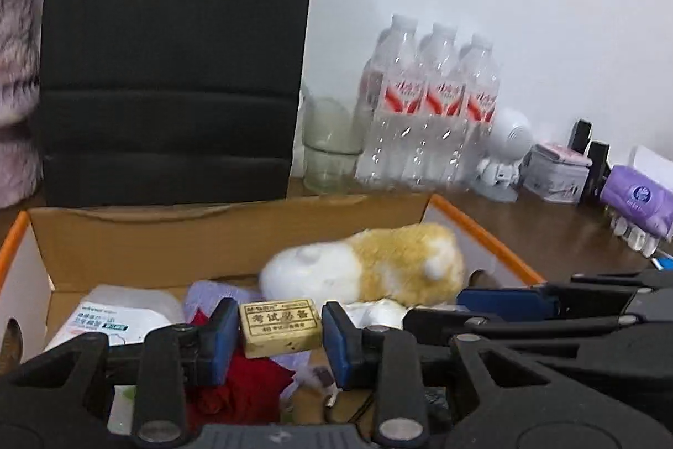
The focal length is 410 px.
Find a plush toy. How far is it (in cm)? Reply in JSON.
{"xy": [410, 266], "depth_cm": 23.9}
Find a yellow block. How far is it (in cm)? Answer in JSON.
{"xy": [275, 326], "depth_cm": 14.3}
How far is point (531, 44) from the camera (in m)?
0.530
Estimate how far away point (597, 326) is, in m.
0.104
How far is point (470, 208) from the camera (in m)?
0.511
